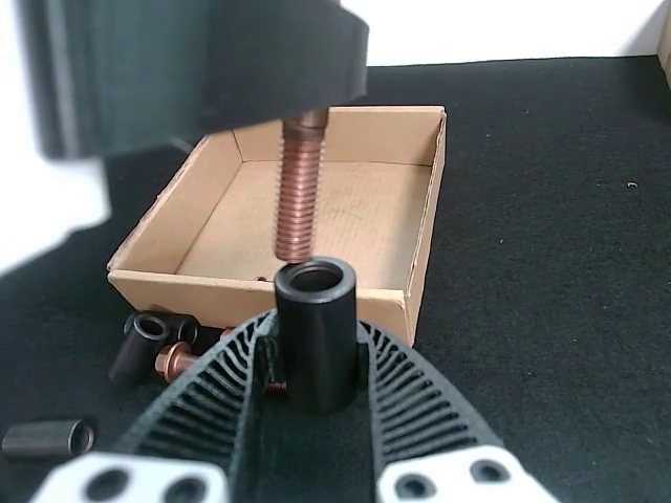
Distance of the spot at (x=241, y=234) from the lens? Report lengths in m. Format: JSON -> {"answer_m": 0.300}
Which sits in front relative to the camera, the spot at (x=648, y=366) or the spot at (x=559, y=86)? Format: JSON -> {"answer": "spot at (x=648, y=366)"}
Of the spot at (x=464, y=478) and the spot at (x=250, y=333), which has the smaller depth? Format: JSON -> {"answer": "spot at (x=464, y=478)"}
